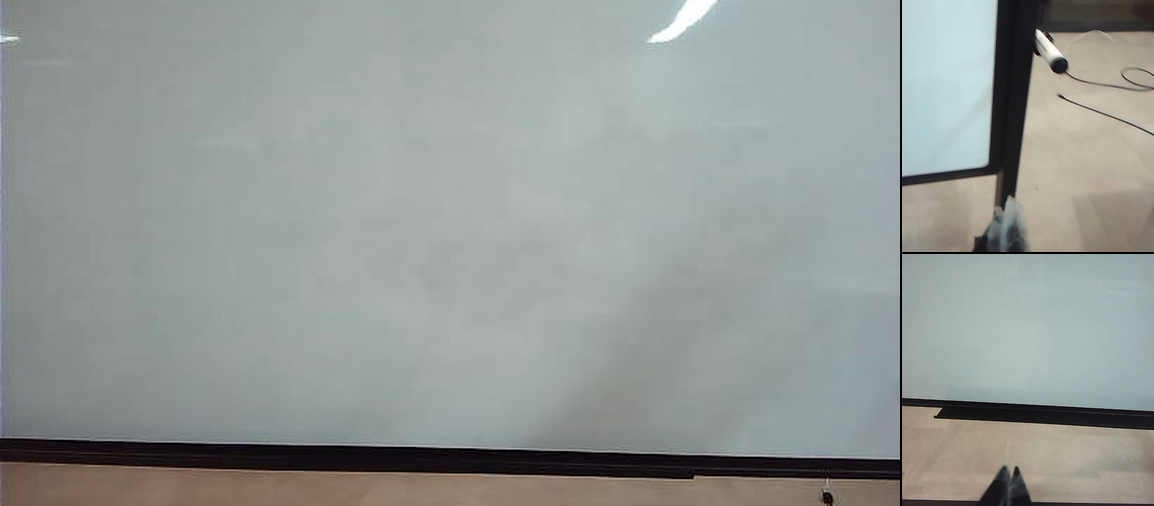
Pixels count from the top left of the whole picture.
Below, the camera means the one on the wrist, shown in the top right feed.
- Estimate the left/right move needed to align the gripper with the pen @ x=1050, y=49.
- 1.9 centimeters to the right.
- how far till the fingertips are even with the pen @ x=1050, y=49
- 20.0 centimeters.
